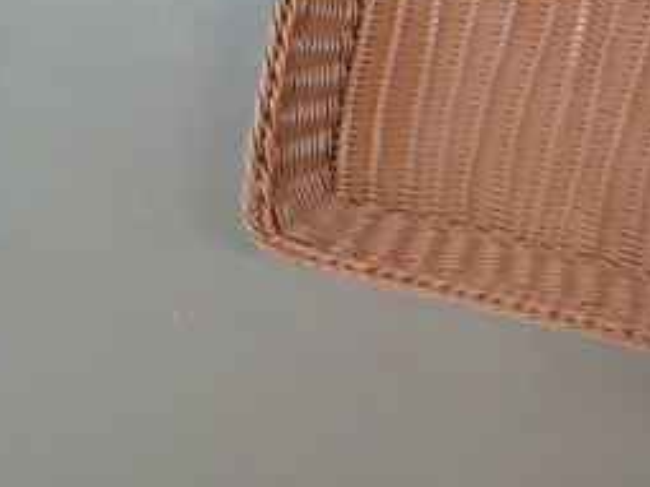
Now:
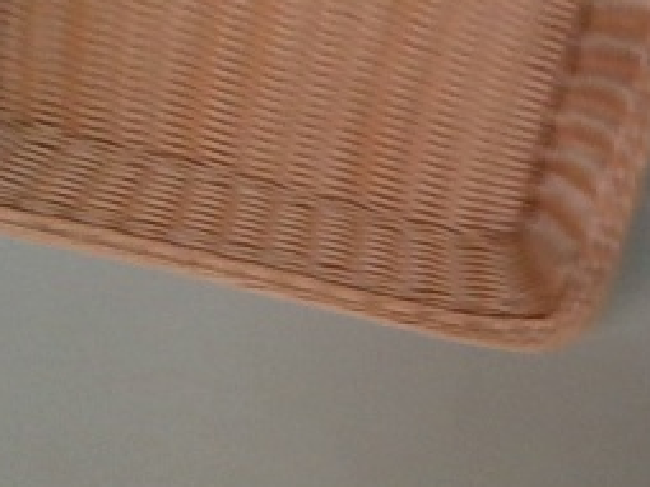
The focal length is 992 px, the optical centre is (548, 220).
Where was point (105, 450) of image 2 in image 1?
[399, 468]
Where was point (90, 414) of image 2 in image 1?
[389, 437]
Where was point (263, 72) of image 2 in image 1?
[535, 156]
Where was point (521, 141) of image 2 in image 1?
out of view
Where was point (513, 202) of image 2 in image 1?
out of view
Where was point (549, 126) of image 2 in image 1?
out of view
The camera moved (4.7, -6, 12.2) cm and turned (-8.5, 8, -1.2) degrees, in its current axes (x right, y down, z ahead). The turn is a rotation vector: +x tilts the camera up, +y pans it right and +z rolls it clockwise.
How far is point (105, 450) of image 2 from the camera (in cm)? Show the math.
Match in image 1: (399, 468)
Lens distortion: small
With the camera's turn undone = (399, 468) rotated by (8.5, -8, 1.2) degrees = (255, 317)
Shift in x = 255 − 105 = 150 px
Pixels from centre = 255 − 548 = -293 px
Depth = (focal length × move right − pixels from centre × move ahead) / shift = (992 × 4.7 − (-293) × 12.2) / 150 = (4662.4 − (-3574.6)) / 150 = 8237 / 150 = 54.9 cm
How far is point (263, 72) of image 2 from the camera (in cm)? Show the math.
Match in image 1: (535, 156)
Lens distortion: small
With the camera's turn undone = (535, 156) rotated by (8.5, -8, 1.2) degrees = (396, 2)
Shift in x = 396 − 263 = 133 px
Pixels from centre = 396 − 548 = -152 px
Depth = (focal length × move right − pixels from centre × move ahead) / shift = (992 × 4.7 − (-152) × 12.2) / 133 = (4662.4 − (-1854.4)) / 133 = 6516.8 / 133 = 49.0 cm
